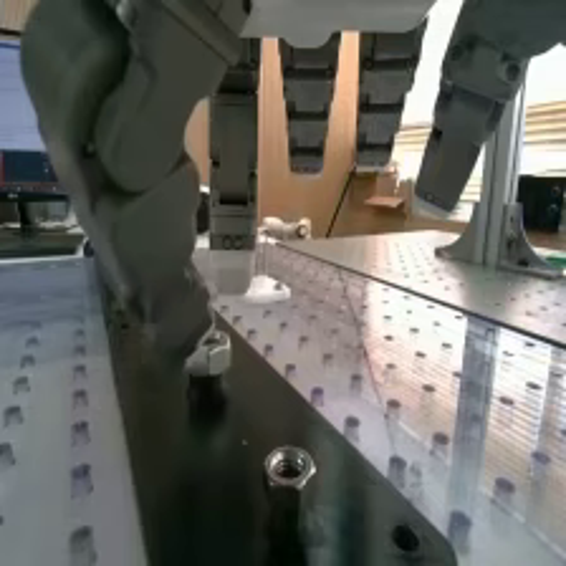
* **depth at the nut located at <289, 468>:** 94 millimetres
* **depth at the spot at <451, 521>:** 104 millimetres
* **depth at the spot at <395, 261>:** 443 millimetres
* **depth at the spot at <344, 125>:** 3413 millimetres
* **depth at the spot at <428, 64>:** 2867 millimetres
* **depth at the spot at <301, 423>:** 133 millimetres
